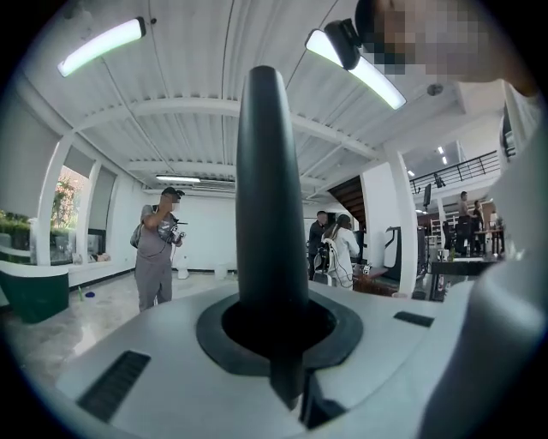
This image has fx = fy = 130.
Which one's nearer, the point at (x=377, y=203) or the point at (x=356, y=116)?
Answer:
the point at (x=356, y=116)
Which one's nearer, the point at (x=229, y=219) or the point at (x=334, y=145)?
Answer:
the point at (x=334, y=145)
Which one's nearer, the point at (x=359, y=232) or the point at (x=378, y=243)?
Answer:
the point at (x=378, y=243)
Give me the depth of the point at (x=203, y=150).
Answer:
2.24 m
